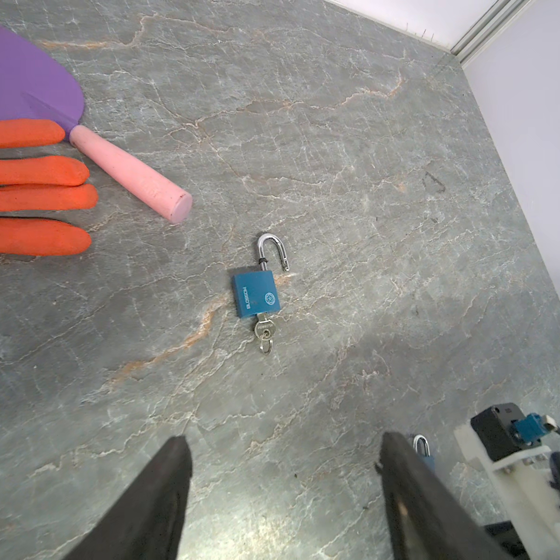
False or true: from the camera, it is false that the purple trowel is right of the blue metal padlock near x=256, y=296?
true
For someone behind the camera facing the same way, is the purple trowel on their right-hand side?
no
